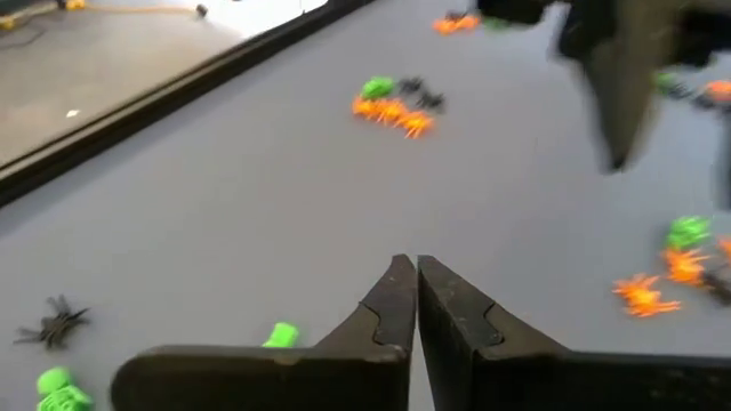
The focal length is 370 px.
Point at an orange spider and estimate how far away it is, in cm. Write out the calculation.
Position in the image: (645, 306)
Endpoints: (642, 274), (650, 316)
Span in pixels = sqrt((650 - 642)^2 + (316 - 274)^2) = 43 px
Actual span ≈ 2.7 cm
Distance from the camera = focal length * actual span / span in pixels = 370 * 2.7 / 43 = 23.2 cm
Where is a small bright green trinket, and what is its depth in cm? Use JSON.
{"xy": [286, 335], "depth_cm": 19.7}
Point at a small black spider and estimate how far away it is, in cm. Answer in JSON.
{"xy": [59, 324], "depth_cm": 19.3}
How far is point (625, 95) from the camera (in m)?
0.136
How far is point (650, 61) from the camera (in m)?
0.130
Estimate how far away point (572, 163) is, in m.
0.303
